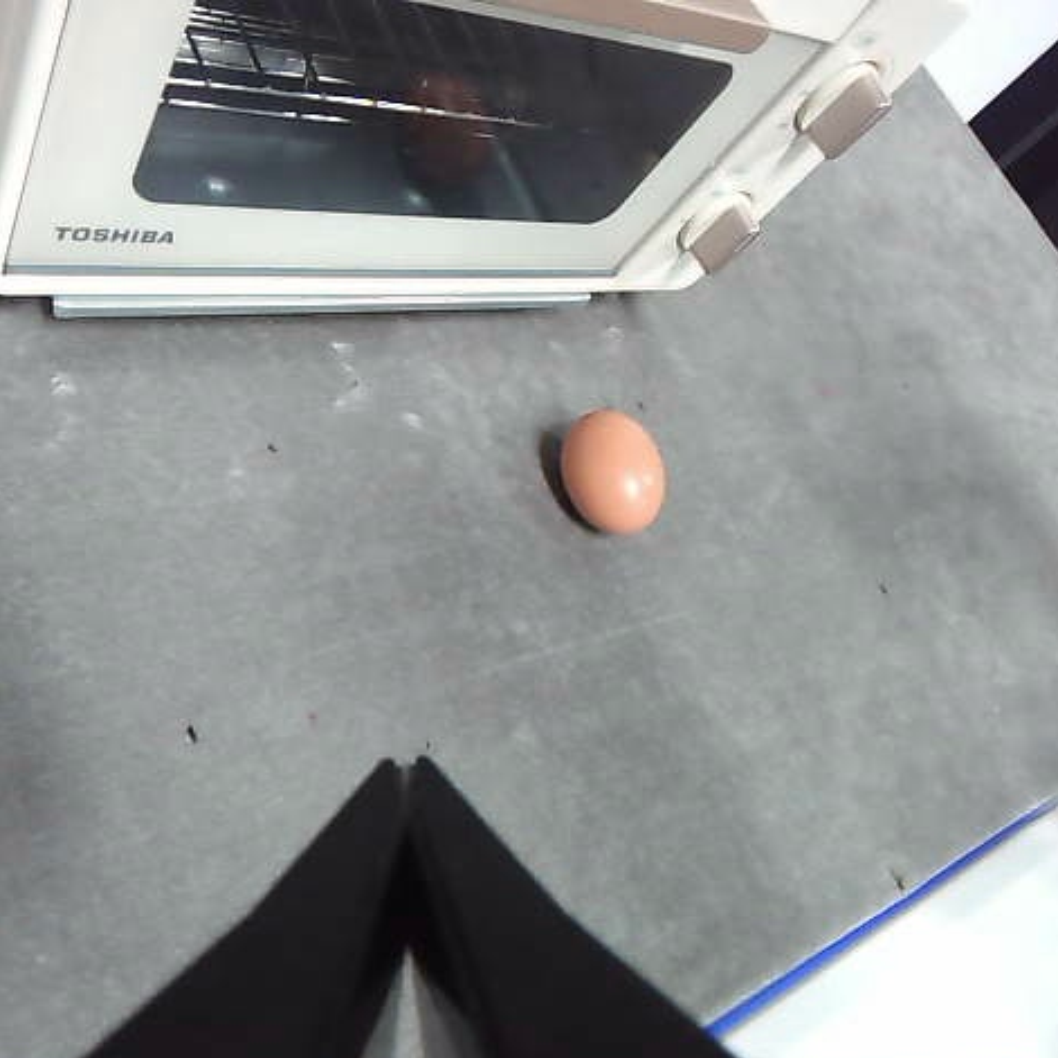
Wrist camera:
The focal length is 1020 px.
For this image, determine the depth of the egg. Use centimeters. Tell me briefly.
The depth is 45.1 cm.
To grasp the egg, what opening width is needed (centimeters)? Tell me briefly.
I'd say 4.5 cm.
